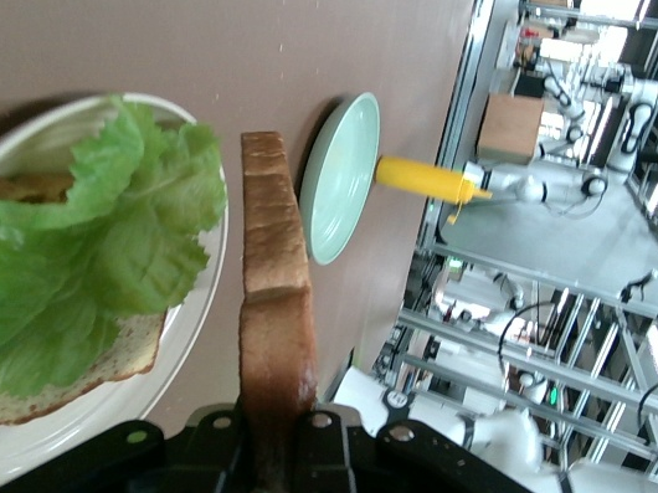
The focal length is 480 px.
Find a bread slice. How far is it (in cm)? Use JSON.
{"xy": [276, 321], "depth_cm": 12.5}
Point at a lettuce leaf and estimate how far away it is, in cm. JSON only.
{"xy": [27, 286], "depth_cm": 18.0}
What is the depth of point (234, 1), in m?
0.315
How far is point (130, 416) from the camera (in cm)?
29.1
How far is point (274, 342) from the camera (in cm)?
12.2
